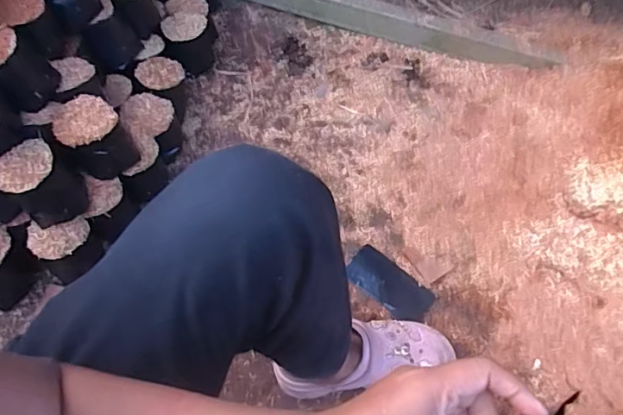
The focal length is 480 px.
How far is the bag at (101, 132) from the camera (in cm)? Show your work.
Edge pixels: (65, 102), (126, 171)
Real span ≈ 15.0 cm
Span in pixels = √((126 - 65)² + (171 - 102)²) = 92 px
Depth = focal length · real span / span in pixels = 480 · 15.0 / 92 = 78.3 cm
